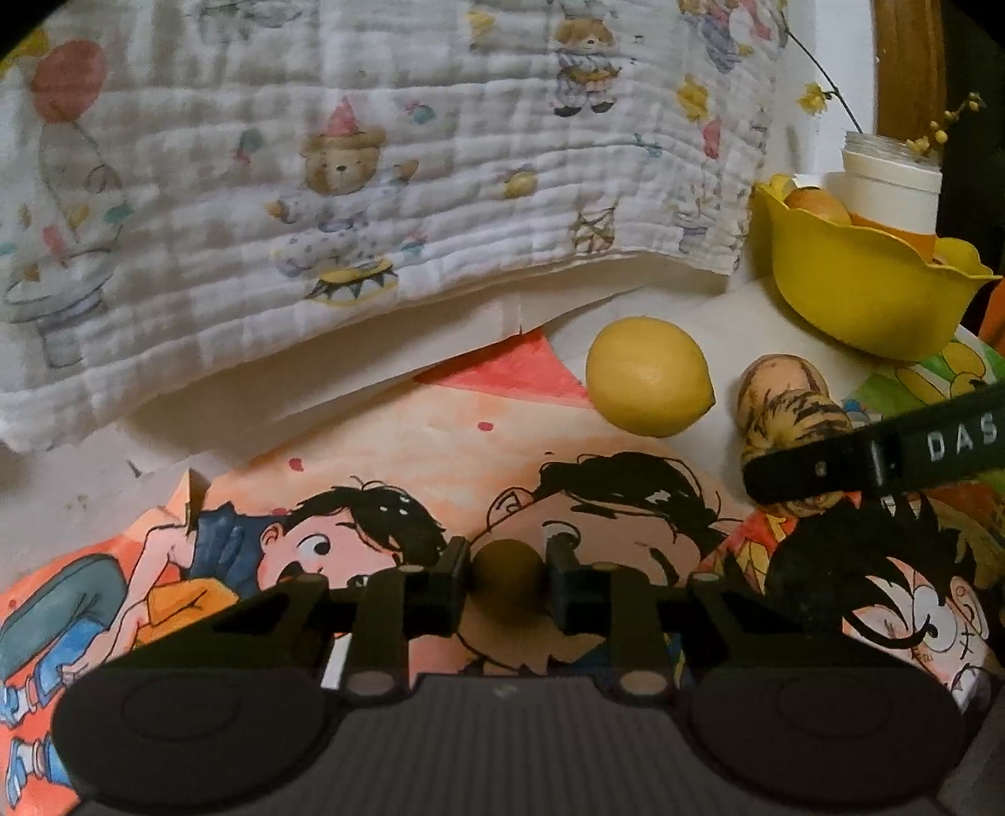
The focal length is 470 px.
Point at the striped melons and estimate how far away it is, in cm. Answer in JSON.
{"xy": [784, 408], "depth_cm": 15.8}
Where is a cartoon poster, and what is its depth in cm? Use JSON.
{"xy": [390, 464], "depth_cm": 21.1}
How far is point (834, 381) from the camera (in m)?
0.25
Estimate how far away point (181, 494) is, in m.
0.18
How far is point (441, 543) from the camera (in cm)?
18.0
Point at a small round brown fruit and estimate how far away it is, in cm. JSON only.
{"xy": [505, 572], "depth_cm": 13.8}
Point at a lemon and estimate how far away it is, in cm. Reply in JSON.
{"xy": [647, 376], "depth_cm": 19.6}
